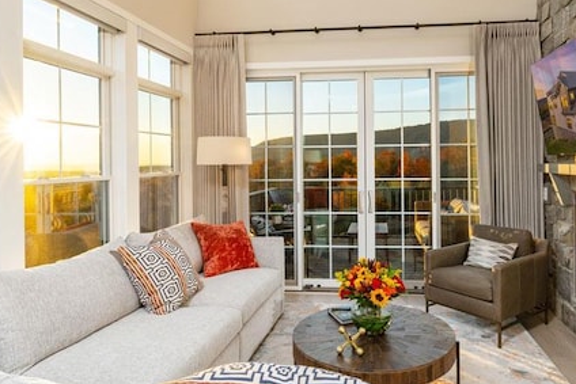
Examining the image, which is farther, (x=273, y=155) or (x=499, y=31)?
(x=273, y=155)

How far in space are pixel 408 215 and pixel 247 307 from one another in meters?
2.16

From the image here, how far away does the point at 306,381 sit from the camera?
108 centimetres

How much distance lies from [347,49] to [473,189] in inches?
75.4

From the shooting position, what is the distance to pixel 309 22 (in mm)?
4451

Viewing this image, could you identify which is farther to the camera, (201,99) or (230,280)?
(201,99)

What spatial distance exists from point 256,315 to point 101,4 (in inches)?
95.3

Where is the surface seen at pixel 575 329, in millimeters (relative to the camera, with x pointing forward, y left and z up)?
(3290, -2216, -1058)

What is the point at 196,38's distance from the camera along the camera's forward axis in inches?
184

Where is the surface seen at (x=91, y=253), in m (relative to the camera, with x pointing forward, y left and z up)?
(2.79, 1.13, -0.35)

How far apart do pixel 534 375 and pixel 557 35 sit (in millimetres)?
2707

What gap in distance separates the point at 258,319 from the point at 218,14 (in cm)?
317

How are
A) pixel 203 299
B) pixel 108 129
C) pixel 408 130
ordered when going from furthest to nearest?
pixel 408 130, pixel 108 129, pixel 203 299

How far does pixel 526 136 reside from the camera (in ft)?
13.0

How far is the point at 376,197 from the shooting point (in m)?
4.55

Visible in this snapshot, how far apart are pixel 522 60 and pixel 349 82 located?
169 cm

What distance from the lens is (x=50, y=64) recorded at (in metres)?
2.95

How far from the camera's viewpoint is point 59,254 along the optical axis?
3080 mm

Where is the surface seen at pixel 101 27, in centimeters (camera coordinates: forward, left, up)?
(334, 135, 121)

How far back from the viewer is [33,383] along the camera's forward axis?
3.32 ft

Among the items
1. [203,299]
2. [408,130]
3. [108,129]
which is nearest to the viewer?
[203,299]

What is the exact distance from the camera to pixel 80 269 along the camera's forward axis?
2523mm

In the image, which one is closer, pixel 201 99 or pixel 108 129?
pixel 108 129
